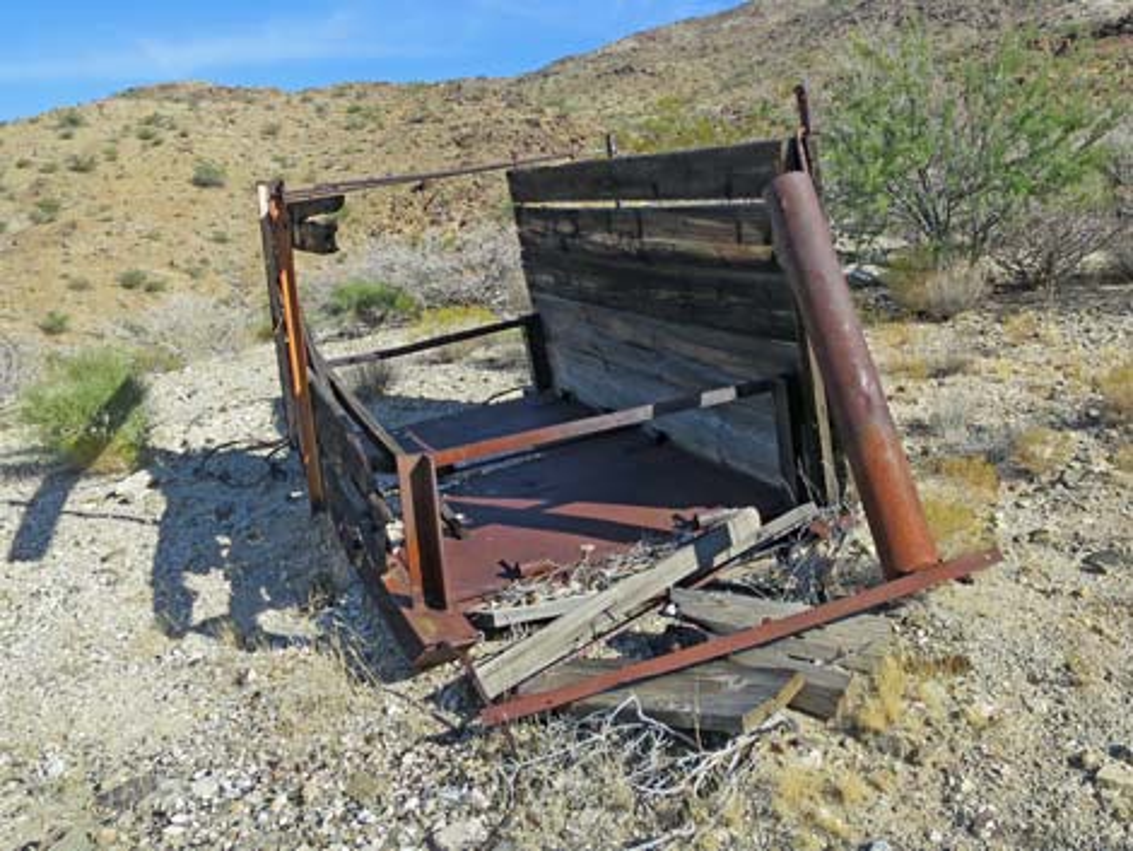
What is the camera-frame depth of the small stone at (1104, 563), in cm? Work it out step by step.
Opposite edges: (1081, 566), (1132, 555)
Actual span across the line of sight ≈ 21.5 cm
Span in pixels = √((1132 - 1081)² + (566 - 555)²) = 52 px
Focal length ≈ 1030 px
Depth = focal length · actual span / span in pixels = 1030 · 21.5 / 52 = 425.9 cm
